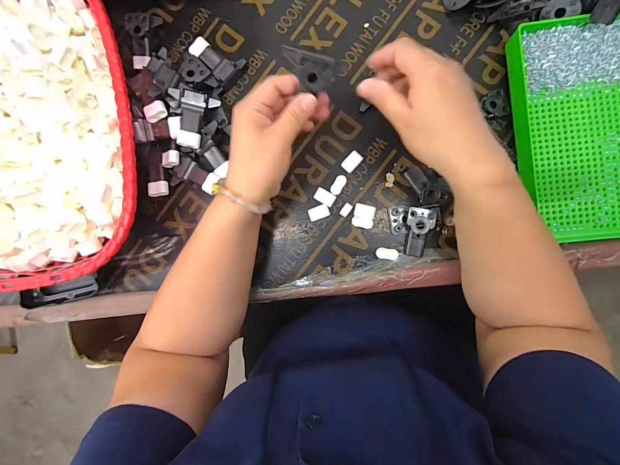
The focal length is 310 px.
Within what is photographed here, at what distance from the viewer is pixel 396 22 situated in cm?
39.2

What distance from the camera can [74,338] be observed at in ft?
2.013

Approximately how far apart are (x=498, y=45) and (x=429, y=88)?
0.206m

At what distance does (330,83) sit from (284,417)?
376 millimetres

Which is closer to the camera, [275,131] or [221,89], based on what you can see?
[275,131]

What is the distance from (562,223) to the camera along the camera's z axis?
14.17 inches

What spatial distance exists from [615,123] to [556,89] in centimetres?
7.5

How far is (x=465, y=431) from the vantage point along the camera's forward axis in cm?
21.9

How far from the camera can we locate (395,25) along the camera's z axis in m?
0.392

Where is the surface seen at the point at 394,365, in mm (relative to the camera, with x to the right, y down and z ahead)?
(79, 124, 287)

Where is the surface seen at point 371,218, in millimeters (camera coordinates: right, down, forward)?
(76, -17, 381)

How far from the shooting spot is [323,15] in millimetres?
400

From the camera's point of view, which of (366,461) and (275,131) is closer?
(366,461)

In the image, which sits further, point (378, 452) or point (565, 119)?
point (565, 119)

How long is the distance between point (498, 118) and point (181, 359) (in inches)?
18.53

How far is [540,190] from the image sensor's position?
364 mm

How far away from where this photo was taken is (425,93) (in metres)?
0.262

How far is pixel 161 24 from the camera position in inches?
16.04

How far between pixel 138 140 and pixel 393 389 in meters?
0.395

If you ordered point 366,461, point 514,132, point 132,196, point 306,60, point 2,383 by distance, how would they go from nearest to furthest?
point 366,461, point 306,60, point 132,196, point 514,132, point 2,383

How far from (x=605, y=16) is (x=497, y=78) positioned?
104 millimetres

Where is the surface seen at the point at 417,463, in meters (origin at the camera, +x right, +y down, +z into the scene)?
(0.070, 0.151, 0.201)

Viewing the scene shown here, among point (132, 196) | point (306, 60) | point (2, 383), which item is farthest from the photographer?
point (2, 383)
